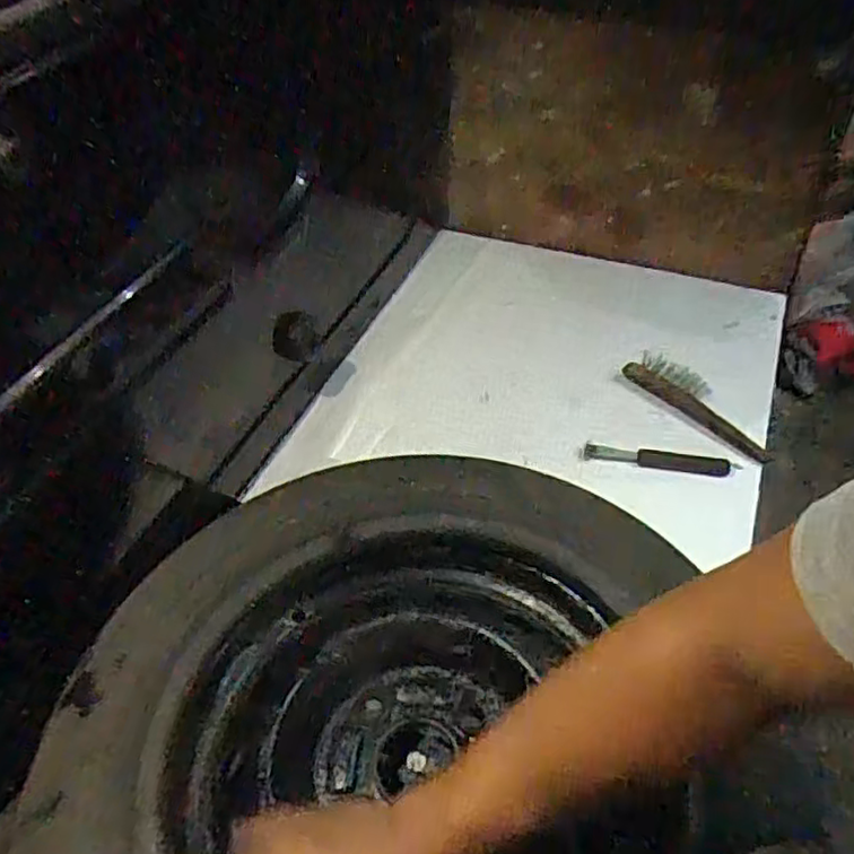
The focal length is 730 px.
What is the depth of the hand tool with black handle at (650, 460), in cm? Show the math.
Edges: (582, 449), (735, 468)
Real size parallel to the image plane ~ 18.2 cm
Size in the image = sqrt((735 - 582)**2 + (468 - 449)**2) = 154 px
Depth = focal length * real size / size in the image = 730 * 18.2 / 154 = 86.3 cm
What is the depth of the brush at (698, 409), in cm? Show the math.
Edges: (624, 365), (769, 459)
Real size parallel to the image plane ~ 21.4 cm
Size in the image = sqrt((769 - 624)**2 + (459 - 365)**2) = 173 px
Depth = focal length * real size / size in the image = 730 * 21.4 / 173 = 90.3 cm
